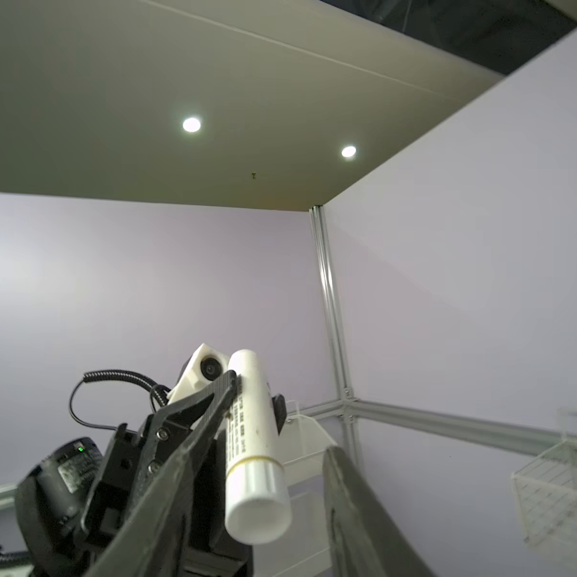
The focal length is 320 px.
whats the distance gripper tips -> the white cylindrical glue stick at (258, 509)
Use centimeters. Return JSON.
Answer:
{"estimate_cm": 3.2}
